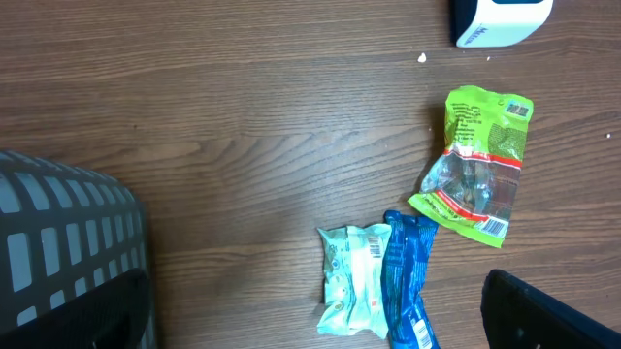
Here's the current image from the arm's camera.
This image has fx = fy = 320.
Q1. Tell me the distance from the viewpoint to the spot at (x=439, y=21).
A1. Around 39.6 centimetres

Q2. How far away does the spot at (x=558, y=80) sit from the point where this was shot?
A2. Around 41.2 centimetres

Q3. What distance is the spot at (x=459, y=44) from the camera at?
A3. Around 39.0 centimetres

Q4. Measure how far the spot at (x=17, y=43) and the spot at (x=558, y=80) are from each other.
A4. Around 65.5 centimetres

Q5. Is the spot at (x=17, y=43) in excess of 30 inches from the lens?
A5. No

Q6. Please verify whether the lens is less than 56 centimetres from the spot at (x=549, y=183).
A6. Yes

